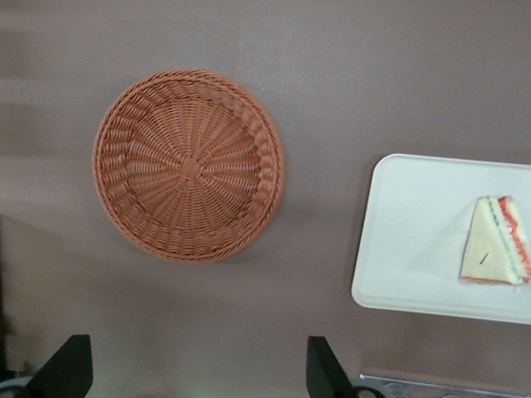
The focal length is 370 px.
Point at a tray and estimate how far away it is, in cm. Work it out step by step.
Pixel: (417, 237)
Edge pixels: (440, 313), (454, 159)
Size in pixels = sqrt((454 - 440)**2 + (313 - 159)**2) = 155 px
Real size ~ 26.6 cm
Depth = focal length * real size / size in pixels = 370 * 26.6 / 155 = 63.5 cm
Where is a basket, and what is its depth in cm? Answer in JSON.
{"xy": [187, 163], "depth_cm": 59.4}
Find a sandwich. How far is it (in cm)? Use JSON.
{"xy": [495, 255], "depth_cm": 60.5}
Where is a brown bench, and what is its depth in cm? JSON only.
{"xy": [350, 76], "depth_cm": 55.5}
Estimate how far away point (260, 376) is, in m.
0.706
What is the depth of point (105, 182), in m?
0.581
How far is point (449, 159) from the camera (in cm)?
57.3
